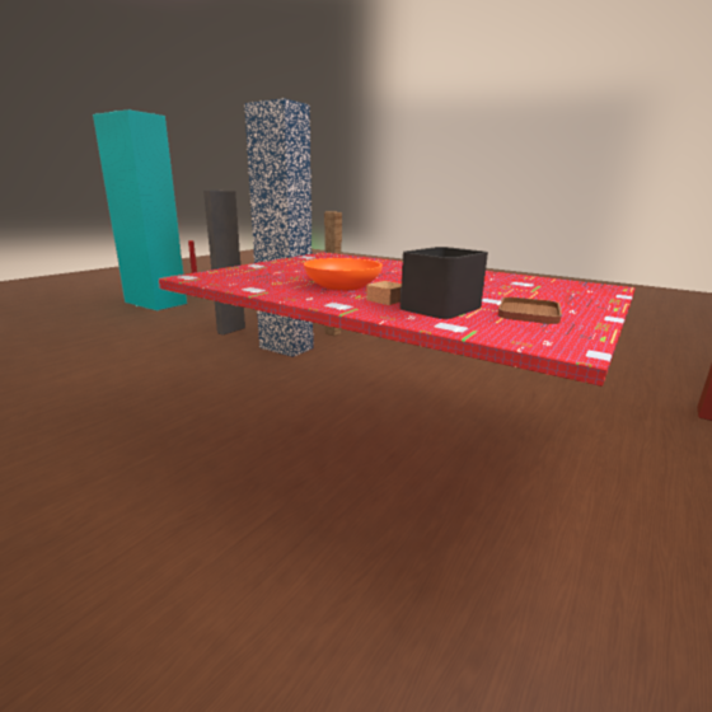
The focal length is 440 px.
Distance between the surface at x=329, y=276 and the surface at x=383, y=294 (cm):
15.4
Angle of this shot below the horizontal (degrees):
21
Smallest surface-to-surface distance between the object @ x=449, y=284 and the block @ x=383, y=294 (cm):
2.9
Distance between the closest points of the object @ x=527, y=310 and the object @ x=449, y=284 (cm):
4.0
